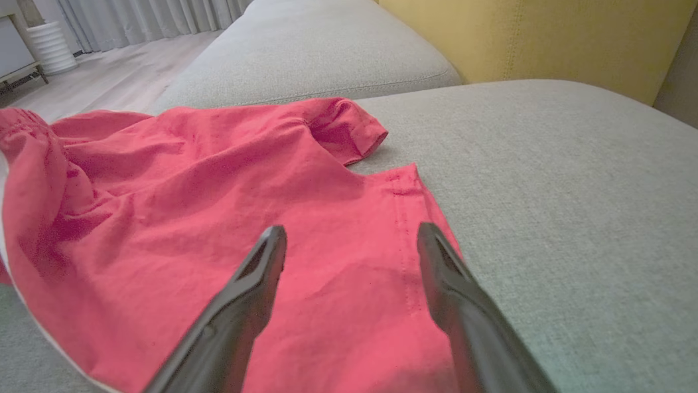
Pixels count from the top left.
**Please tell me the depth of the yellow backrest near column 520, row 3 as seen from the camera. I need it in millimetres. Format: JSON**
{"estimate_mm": 454}

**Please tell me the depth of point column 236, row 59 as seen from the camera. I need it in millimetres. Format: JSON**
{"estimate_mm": 627}

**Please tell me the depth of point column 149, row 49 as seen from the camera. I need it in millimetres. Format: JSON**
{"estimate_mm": 2870}

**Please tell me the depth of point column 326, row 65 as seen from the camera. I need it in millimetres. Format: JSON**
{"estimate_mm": 559}

